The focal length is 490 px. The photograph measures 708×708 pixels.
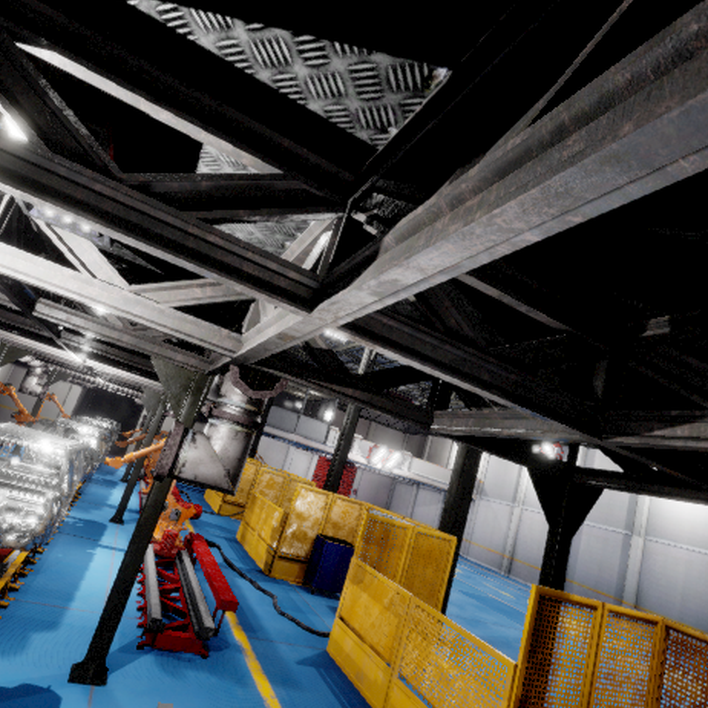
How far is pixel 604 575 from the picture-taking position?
23499 millimetres

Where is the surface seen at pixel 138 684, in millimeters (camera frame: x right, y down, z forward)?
(-2332, 3579, 5353)

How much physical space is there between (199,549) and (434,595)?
179 inches

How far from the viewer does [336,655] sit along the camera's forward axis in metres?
7.75

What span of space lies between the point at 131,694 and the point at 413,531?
5.09 metres

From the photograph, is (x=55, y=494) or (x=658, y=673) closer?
(x=658, y=673)

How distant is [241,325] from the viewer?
4.66 m

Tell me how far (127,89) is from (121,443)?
15.7m

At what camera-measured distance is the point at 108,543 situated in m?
10.4

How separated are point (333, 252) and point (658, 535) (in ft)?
83.6

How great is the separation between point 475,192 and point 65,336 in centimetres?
744

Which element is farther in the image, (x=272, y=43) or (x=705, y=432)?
(x=705, y=432)

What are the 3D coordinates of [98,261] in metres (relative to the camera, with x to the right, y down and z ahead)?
(-1.98, -0.73, 3.84)

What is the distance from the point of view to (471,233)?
125cm

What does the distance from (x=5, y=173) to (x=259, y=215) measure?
99 cm

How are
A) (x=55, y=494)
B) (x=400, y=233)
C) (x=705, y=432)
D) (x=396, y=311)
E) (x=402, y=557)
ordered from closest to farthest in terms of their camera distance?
(x=400, y=233) < (x=705, y=432) < (x=396, y=311) < (x=55, y=494) < (x=402, y=557)

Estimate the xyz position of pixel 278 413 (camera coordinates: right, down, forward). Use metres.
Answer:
(-4.41, 3.41, 28.72)

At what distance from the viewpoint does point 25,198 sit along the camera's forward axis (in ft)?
6.45

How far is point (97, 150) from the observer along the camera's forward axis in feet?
6.66

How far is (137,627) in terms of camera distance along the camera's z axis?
6731 mm

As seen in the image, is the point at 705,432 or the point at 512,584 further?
the point at 512,584

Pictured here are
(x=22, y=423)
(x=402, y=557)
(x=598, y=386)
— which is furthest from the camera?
(x=22, y=423)

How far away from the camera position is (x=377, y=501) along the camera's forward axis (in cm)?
4343
